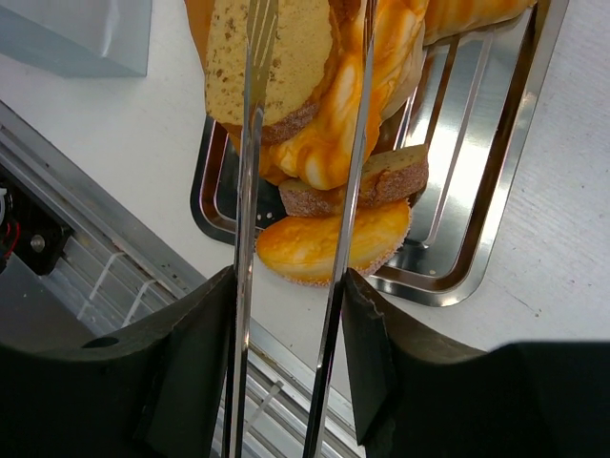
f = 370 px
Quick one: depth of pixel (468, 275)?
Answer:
Roughly 282 mm.
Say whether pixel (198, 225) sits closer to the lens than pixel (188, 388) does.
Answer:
No.
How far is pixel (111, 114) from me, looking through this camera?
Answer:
Roughly 385 mm.
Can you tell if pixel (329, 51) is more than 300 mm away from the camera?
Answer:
No.
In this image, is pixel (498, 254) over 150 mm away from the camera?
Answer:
Yes.
